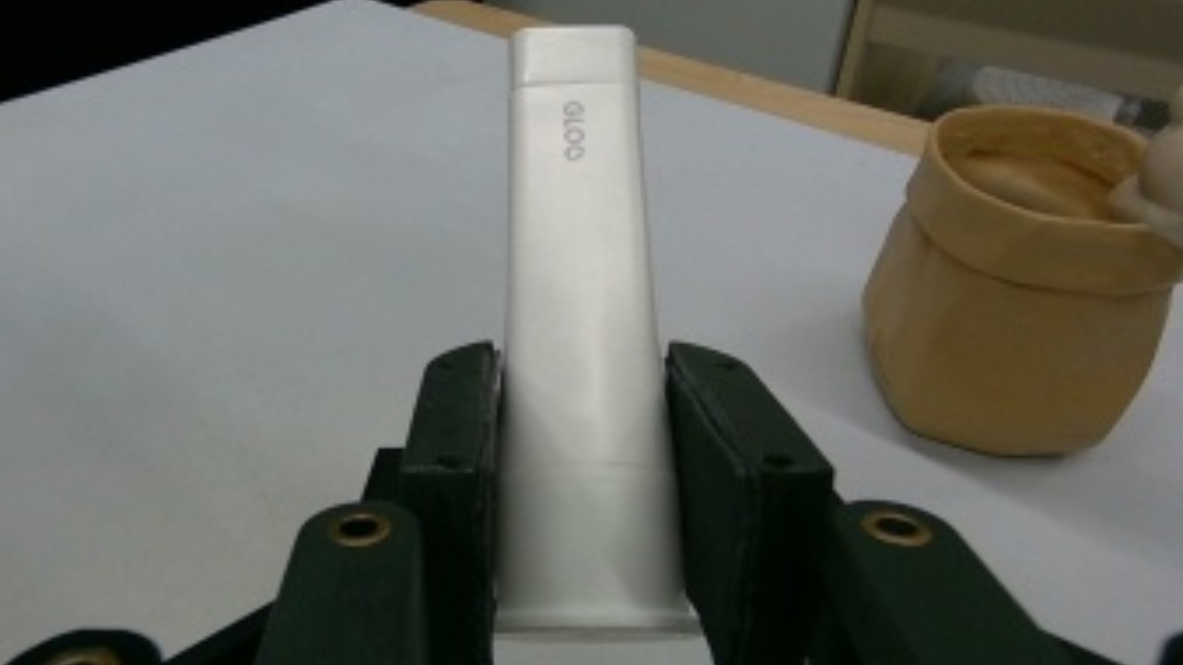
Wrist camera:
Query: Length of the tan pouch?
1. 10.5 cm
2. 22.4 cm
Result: 1.
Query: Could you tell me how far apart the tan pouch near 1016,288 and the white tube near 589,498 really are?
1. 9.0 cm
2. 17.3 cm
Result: 2.
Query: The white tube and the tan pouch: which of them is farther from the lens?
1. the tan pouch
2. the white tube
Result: 1.
